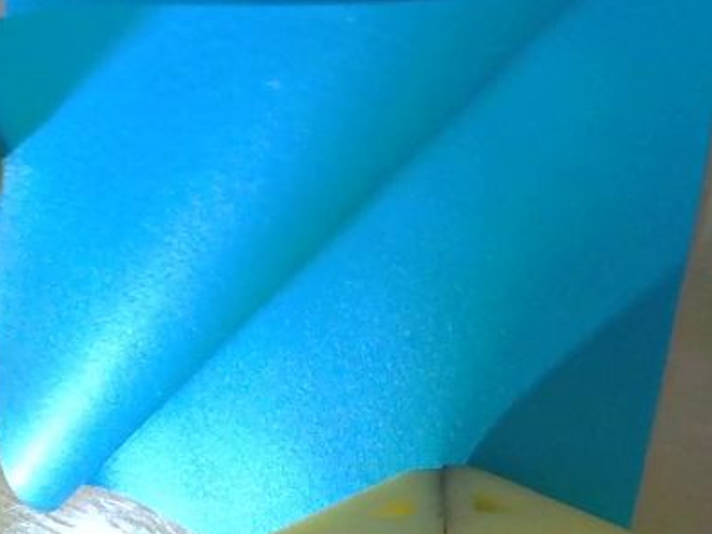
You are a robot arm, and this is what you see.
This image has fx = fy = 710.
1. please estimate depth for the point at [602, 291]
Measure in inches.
2.9 inches
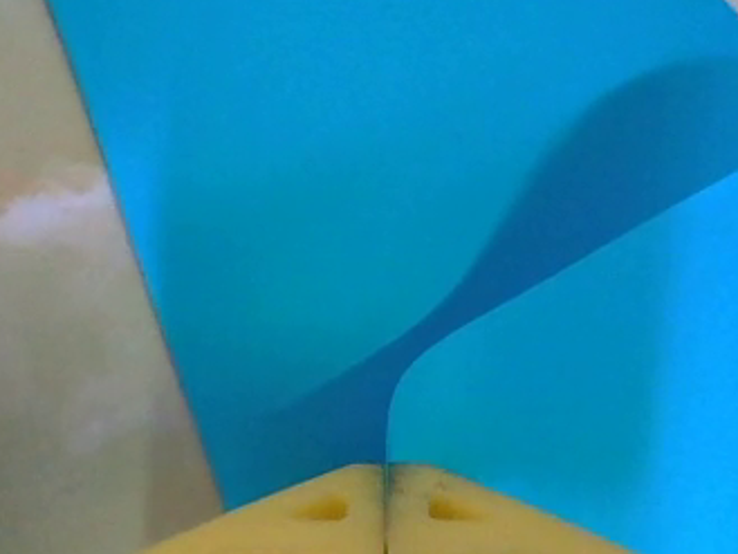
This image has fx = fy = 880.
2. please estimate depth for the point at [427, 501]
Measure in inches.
3.3 inches
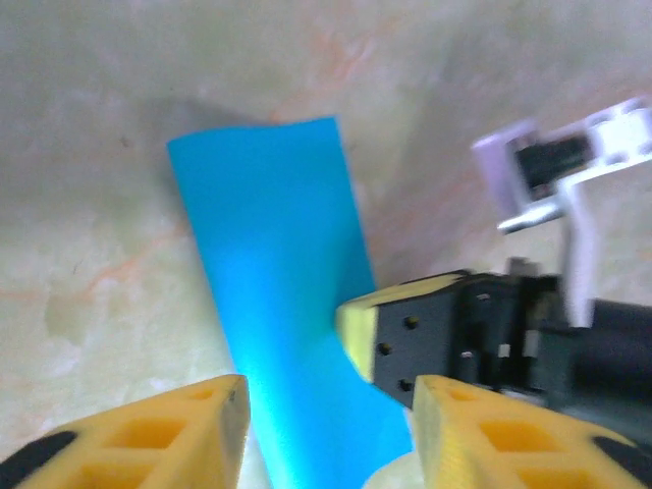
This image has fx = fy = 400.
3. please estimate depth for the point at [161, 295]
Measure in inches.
6.6 inches
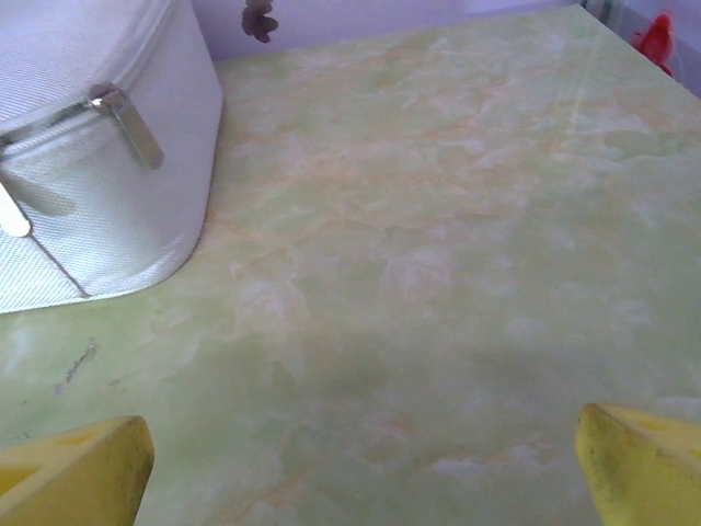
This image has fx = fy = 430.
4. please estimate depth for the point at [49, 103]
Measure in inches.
6.1 inches
